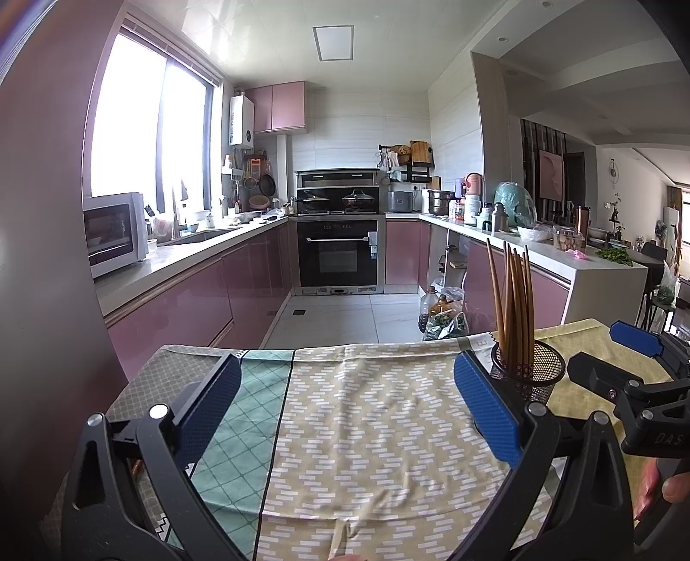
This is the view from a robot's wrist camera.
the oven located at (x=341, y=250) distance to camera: 2.46 m
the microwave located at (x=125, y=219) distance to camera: 0.63 m
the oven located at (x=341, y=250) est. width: 0.81 m
